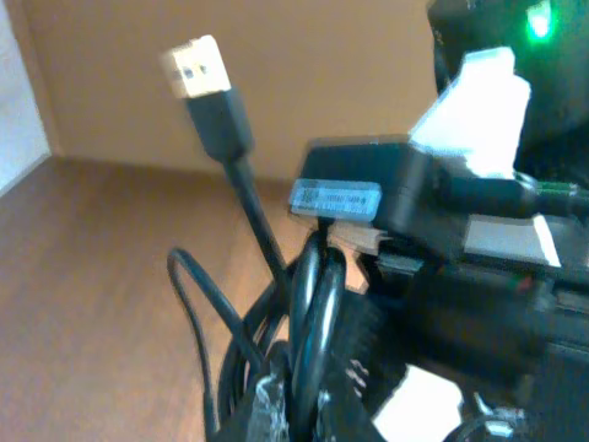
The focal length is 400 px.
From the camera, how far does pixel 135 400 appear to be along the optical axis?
0.440 m

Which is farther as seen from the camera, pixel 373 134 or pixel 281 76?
pixel 373 134

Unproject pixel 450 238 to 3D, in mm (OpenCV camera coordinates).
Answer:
(42, 5, 104)

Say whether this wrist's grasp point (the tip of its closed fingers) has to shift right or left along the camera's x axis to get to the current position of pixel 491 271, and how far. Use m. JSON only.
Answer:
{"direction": "right", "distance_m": 0.064}

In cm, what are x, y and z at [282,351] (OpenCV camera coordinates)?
(-0.2, 2.8, 8.5)

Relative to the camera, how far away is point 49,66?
0.754m

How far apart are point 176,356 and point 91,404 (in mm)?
99

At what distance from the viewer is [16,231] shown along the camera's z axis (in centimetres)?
64.2

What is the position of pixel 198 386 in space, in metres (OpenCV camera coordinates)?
(-0.111, 0.190, 0.461)

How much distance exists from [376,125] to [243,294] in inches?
16.73

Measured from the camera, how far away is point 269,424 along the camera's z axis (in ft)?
0.193

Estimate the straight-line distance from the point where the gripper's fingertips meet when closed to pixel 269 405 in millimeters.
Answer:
32

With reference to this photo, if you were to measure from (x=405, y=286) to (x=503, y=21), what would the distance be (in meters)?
0.100

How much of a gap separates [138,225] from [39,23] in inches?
15.78

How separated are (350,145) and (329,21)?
2.168ft

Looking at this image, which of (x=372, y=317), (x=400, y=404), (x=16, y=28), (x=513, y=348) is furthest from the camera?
(x=16, y=28)

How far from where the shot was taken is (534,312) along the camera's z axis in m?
0.116

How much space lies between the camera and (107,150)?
839 mm

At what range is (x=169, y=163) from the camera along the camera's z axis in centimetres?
84.7

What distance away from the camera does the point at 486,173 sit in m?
0.104

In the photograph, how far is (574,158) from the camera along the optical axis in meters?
0.155

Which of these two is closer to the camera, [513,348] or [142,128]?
[513,348]

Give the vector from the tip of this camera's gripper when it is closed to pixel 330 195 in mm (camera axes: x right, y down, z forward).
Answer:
(7, -41, 11)

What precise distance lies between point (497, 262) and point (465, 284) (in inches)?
0.51

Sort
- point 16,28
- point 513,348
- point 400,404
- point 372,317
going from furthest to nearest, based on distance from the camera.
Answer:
1. point 16,28
2. point 400,404
3. point 372,317
4. point 513,348

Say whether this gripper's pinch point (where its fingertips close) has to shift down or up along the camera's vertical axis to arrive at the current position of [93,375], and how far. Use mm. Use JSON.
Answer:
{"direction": "down", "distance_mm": 142}
